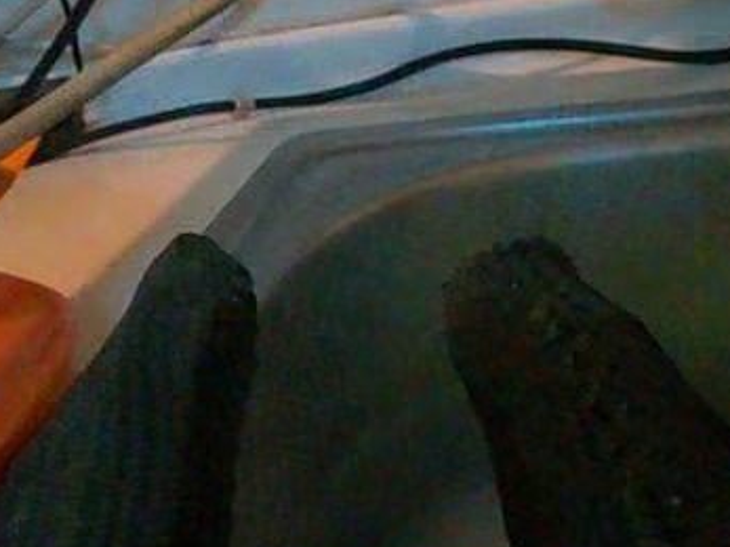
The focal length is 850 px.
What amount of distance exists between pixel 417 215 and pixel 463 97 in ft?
0.308

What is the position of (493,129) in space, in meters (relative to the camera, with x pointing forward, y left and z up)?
(0.347, -0.052, 0.059)

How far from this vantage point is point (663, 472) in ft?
0.215

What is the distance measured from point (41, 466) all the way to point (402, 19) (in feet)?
1.217

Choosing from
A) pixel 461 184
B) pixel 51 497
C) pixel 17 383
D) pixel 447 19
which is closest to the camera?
pixel 51 497

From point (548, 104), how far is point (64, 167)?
0.778 feet

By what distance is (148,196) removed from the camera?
353mm

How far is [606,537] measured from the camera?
67 millimetres

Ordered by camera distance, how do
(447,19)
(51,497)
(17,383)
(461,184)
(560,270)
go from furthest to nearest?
(447,19) → (461,184) → (17,383) → (560,270) → (51,497)

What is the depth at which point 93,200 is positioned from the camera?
363 mm

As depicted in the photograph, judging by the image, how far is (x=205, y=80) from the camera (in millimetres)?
434

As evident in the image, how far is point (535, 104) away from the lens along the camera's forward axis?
0.365m

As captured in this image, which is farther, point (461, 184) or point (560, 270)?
point (461, 184)

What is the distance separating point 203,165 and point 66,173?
7.9cm

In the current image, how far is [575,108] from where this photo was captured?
0.347m

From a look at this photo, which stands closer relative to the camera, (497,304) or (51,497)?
(51,497)

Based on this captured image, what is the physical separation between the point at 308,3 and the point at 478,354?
0.356 meters

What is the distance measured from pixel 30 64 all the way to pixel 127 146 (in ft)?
0.275

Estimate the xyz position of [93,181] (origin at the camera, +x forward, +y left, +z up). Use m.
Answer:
(0.386, 0.128, 0.043)

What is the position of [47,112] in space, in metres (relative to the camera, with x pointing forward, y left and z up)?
(0.191, 0.075, 0.038)

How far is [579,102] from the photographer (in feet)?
1.180

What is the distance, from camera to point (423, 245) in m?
0.320

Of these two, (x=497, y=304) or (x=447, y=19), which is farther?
(x=447, y=19)
